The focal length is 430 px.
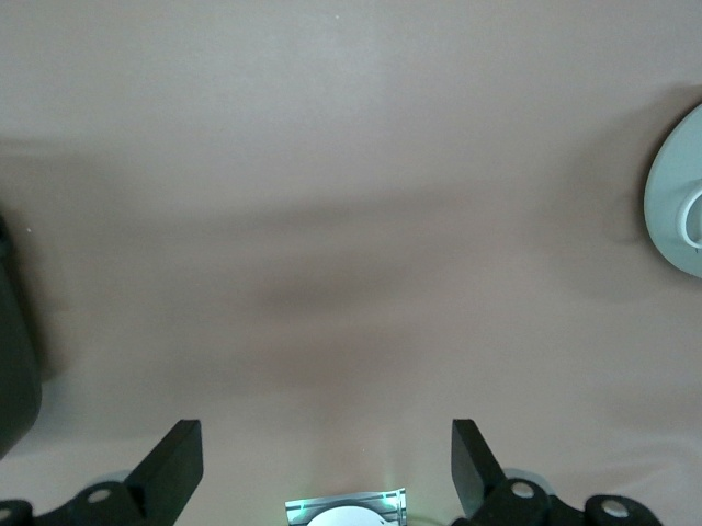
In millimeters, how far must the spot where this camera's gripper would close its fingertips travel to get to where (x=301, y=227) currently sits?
387

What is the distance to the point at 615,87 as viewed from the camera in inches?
19.86

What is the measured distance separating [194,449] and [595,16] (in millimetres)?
583

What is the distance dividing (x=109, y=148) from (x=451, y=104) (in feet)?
1.308

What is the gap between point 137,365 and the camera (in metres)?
0.576

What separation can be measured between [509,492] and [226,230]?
0.475 m

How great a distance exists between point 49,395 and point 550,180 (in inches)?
28.65

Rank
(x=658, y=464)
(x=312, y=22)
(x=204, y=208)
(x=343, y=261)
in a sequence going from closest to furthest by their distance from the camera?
(x=312, y=22), (x=204, y=208), (x=343, y=261), (x=658, y=464)

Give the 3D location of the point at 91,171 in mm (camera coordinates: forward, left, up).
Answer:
(490, 305, 112)

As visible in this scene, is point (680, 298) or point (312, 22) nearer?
point (312, 22)

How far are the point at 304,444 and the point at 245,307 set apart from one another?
0.240 metres

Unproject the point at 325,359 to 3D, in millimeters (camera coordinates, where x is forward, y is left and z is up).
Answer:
(596, 41, -129)

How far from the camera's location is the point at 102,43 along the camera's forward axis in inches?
17.66

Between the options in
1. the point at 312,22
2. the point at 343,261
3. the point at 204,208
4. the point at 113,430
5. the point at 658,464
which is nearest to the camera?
the point at 312,22

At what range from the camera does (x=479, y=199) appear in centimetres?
53.7

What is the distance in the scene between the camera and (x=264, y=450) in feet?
2.097

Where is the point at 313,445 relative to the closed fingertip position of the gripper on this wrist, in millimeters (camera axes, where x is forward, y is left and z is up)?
(479, 52, -208)

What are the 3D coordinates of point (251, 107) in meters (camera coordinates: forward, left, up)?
(0.481, 0.117, 0.182)

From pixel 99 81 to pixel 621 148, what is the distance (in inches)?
24.43

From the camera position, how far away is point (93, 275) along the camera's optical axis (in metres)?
0.530

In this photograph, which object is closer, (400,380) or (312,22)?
(312,22)

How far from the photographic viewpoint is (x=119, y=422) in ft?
1.980

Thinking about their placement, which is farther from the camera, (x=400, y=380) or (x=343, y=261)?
(x=400, y=380)

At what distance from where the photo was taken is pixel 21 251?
514mm

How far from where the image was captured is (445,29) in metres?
0.470

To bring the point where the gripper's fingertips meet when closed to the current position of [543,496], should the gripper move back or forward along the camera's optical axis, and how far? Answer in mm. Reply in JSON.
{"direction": "back", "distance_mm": 63}

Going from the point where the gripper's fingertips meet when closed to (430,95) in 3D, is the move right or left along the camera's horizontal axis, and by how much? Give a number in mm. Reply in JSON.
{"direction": "right", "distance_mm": 99}
